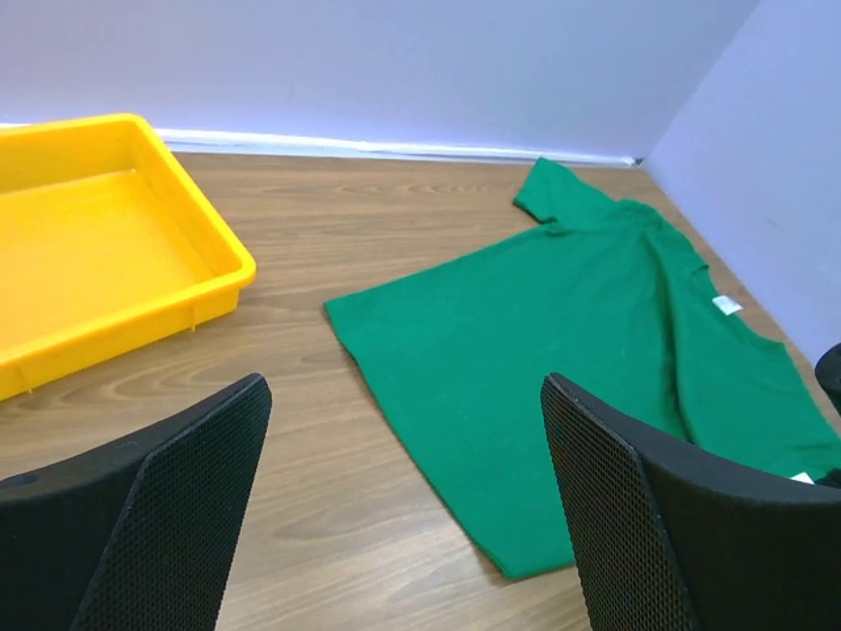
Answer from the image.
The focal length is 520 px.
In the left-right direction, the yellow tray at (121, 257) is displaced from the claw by 280mm to the left.
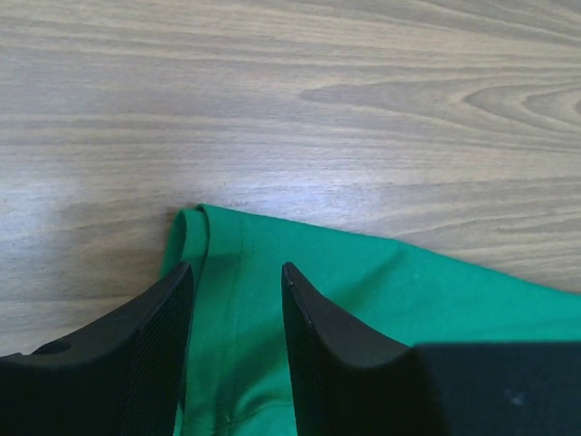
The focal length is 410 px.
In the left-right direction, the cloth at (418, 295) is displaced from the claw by 90mm to the right.
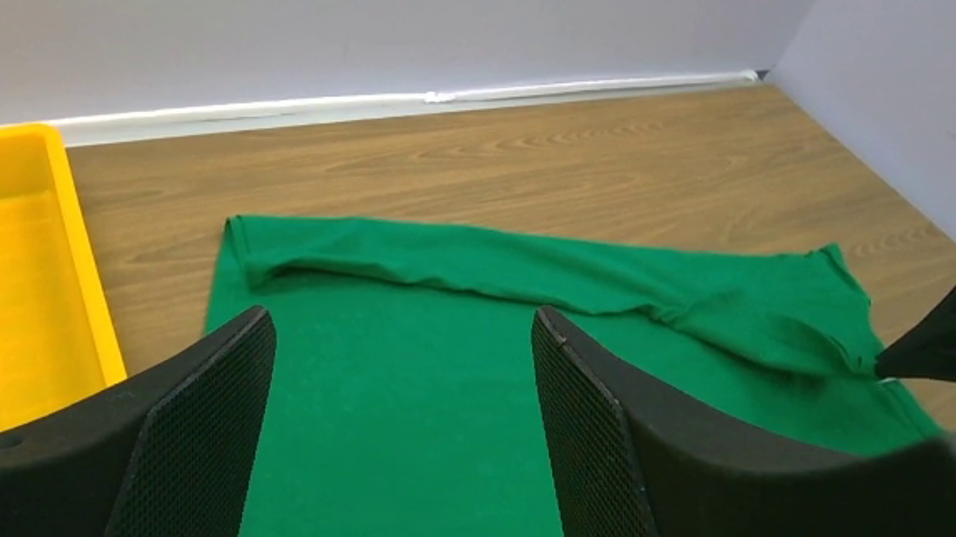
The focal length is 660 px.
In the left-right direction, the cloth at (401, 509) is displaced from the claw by 11mm to the left.
